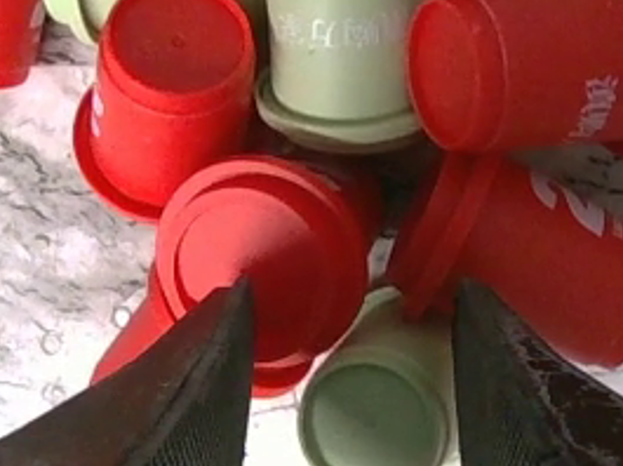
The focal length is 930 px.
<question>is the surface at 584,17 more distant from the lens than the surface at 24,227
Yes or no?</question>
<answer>No</answer>
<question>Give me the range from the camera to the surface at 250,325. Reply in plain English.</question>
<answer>In camera coordinates, the surface at 250,325 has a depth of 139 millimeters.</answer>
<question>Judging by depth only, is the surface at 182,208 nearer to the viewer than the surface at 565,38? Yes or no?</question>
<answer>No</answer>
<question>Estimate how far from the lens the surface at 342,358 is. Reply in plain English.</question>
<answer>The distance between the camera and the surface at 342,358 comes out to 149 millimeters.</answer>
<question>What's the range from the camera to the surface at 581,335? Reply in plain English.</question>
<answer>The depth at the surface at 581,335 is 152 millimeters.</answer>
